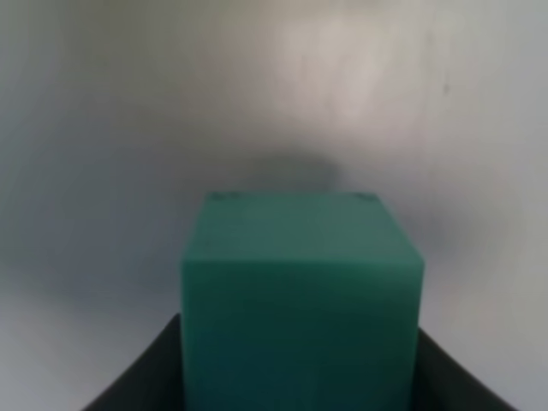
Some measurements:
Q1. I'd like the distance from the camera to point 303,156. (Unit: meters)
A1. I'd estimate 0.140 meters.

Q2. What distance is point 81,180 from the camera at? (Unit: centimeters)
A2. It's 13.9 centimeters away.

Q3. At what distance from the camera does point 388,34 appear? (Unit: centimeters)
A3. Looks like 12.9 centimeters.

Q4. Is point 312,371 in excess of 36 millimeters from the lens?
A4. yes

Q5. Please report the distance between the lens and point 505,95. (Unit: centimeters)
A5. Around 13.6 centimeters.

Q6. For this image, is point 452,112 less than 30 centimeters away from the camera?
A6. yes

